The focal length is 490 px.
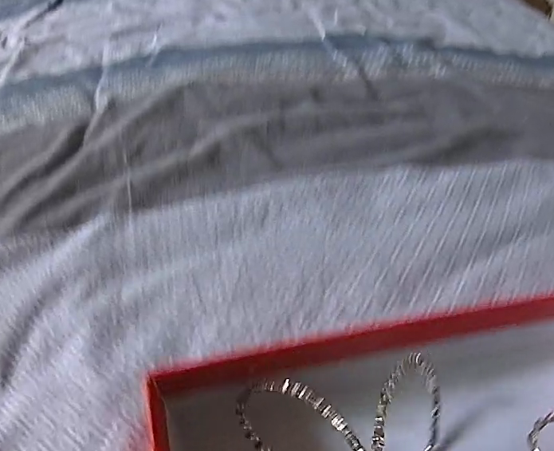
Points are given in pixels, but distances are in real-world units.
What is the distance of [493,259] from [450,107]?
17.6cm

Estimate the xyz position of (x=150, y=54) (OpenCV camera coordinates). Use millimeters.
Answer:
(-125, -168, 445)

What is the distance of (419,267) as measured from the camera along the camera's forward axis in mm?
220

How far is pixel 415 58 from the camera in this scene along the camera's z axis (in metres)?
0.445

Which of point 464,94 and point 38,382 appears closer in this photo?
point 38,382

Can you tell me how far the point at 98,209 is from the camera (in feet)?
0.837

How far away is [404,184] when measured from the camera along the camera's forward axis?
268 millimetres

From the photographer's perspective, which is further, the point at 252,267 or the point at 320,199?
the point at 320,199

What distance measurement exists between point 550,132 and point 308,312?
10.70 inches

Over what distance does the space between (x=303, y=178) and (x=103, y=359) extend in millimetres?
144

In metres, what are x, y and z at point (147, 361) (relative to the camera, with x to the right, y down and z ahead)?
(-0.052, 0.050, 0.183)

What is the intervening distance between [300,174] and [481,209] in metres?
0.101

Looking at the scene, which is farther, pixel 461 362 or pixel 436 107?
pixel 436 107

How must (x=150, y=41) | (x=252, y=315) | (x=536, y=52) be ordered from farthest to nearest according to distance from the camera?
(x=536, y=52) > (x=150, y=41) > (x=252, y=315)

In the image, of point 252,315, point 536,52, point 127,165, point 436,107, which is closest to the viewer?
point 252,315

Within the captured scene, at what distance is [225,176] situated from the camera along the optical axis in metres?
0.275

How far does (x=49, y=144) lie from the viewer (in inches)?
12.39

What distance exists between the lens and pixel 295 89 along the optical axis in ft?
1.212

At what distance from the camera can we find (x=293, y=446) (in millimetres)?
155

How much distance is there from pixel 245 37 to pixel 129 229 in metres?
0.302

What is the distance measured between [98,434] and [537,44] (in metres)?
0.663

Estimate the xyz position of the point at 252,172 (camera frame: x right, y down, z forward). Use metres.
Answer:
(-0.014, -0.030, 0.278)

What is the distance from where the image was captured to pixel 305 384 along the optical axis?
15.7 centimetres
